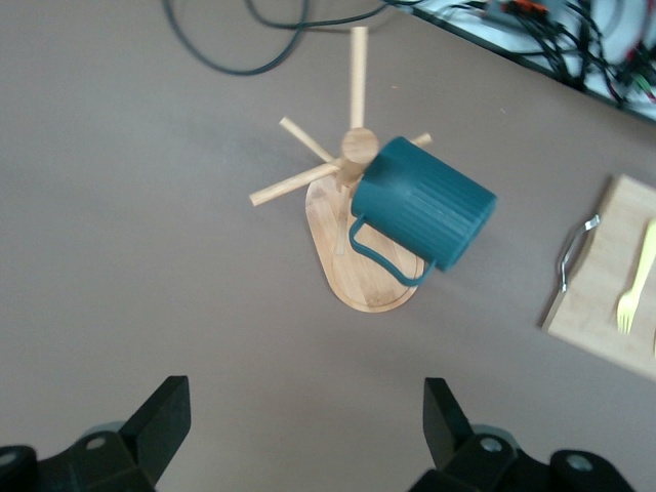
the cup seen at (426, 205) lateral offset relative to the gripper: Right by 3.3 in
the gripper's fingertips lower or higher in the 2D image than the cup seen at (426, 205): Lower
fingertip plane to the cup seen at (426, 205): 6.1 in
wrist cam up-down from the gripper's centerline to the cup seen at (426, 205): Up by 3.3 in
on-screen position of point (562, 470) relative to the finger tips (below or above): Below
